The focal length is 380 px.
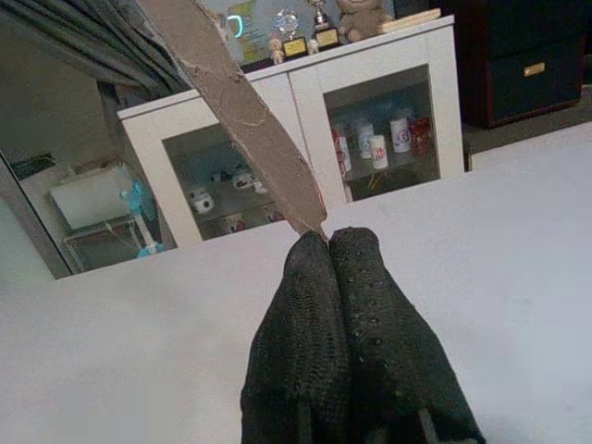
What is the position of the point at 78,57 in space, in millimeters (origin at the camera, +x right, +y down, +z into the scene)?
(-535, -402, 905)

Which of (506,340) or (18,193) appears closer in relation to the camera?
(506,340)

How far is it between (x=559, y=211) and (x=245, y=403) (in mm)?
399

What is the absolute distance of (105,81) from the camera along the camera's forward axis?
94.7cm

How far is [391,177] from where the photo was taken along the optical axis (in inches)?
36.04

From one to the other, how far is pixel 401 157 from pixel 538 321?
70.0cm

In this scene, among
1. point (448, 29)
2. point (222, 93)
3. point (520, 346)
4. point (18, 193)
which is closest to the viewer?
point (222, 93)

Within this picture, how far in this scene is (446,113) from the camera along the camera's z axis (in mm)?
843

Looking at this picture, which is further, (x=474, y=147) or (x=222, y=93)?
(x=474, y=147)

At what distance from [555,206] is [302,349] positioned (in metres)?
0.400

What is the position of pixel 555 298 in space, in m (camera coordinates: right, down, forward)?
(0.184, 0.054, 0.269)

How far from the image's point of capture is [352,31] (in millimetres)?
962

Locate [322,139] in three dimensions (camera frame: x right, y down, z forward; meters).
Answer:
(0.052, -0.188, 0.844)

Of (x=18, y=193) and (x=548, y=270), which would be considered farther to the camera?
(x=18, y=193)

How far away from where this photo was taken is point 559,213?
359 millimetres

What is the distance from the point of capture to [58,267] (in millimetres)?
1186

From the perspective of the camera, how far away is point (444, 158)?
88.1cm

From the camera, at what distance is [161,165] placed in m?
0.822

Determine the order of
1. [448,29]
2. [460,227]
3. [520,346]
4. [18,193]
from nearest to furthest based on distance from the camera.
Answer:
[520,346] → [460,227] → [448,29] → [18,193]

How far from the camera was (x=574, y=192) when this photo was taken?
0.383 m

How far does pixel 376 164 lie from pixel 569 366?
72.5 cm

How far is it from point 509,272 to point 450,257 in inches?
1.99

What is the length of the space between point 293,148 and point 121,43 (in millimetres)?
999
